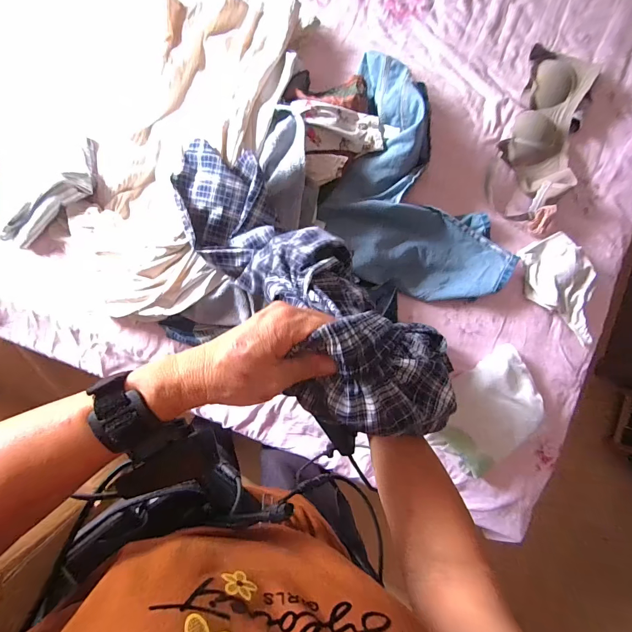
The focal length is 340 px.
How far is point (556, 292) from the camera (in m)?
0.735
